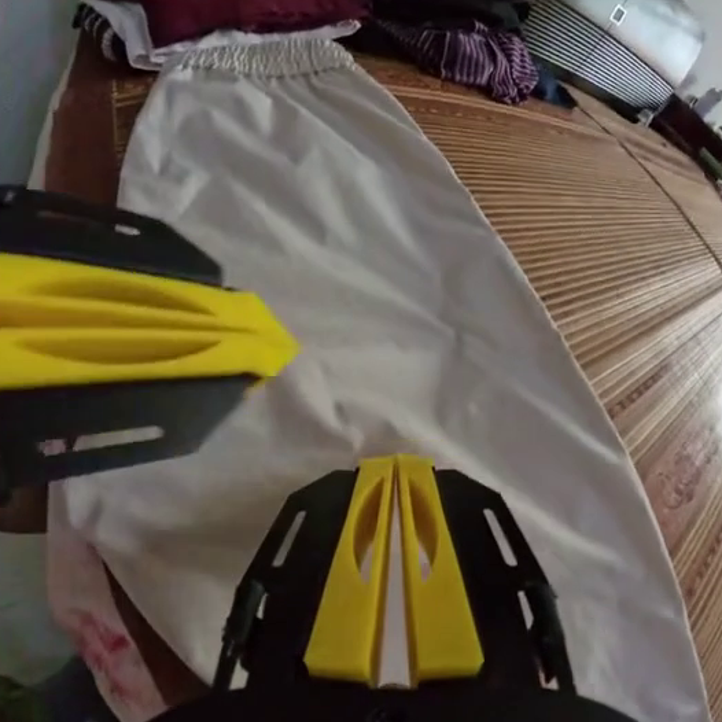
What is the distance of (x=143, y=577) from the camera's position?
0.258 metres

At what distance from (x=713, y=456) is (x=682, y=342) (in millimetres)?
291

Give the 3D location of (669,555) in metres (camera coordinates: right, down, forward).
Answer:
(0.494, 0.295, 0.447)

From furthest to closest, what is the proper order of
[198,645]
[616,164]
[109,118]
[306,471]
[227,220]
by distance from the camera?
[616,164], [109,118], [227,220], [306,471], [198,645]

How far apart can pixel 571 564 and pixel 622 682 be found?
193mm

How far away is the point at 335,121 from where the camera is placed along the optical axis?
1.798 feet

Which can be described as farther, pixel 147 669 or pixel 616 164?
pixel 616 164

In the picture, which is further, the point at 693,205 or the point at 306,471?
the point at 693,205

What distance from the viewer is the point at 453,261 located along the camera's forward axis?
1.624ft

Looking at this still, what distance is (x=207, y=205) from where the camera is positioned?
0.431 meters

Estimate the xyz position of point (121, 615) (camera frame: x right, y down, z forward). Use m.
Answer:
(-0.218, 0.213, 0.259)

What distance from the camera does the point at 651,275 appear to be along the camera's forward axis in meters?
0.840

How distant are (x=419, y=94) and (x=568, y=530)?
102.6 cm

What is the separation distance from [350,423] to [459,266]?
0.847 feet

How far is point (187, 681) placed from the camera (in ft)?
0.794

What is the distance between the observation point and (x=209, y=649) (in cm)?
24.3

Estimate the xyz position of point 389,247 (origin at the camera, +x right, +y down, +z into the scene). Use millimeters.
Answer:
(34, -141, 477)

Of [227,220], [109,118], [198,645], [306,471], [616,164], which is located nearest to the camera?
[198,645]

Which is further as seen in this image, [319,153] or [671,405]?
[671,405]

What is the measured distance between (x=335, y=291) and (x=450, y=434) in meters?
0.200

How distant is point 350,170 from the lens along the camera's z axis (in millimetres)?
513

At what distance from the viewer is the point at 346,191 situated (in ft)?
1.625

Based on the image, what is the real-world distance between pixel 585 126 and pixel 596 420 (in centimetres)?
146.8
